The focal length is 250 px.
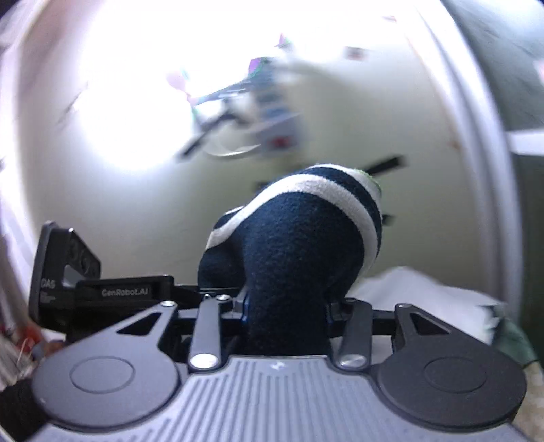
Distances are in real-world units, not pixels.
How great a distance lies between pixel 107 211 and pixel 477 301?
705 mm

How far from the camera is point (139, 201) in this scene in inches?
18.19

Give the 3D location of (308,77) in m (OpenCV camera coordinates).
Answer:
(0.045, -0.225, 0.339)

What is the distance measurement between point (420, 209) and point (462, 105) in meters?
0.17

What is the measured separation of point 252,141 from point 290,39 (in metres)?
0.19

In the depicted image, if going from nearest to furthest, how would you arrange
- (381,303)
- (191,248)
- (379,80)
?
1. (381,303)
2. (379,80)
3. (191,248)

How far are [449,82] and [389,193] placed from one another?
0.634ft

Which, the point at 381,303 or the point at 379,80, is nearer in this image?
the point at 381,303

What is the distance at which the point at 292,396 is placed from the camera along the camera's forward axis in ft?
0.14

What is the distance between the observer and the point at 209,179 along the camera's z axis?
410 mm

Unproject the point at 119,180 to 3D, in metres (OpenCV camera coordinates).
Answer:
(-0.356, -0.096, 0.473)

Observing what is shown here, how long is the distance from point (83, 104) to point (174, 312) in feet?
2.45

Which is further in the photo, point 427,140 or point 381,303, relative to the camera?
point 427,140

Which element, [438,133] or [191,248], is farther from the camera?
[191,248]

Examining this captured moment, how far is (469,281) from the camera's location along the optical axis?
1.115ft

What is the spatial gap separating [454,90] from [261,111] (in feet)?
0.90

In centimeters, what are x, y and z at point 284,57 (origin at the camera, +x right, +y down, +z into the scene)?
(0.8, -26.6, 34.1)

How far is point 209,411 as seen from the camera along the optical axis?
38mm

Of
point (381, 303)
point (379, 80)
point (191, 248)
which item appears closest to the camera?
point (381, 303)

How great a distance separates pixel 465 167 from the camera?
302 mm

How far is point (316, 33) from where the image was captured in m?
0.32

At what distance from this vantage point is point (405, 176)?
0.34 metres

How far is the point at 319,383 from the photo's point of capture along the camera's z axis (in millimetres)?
47
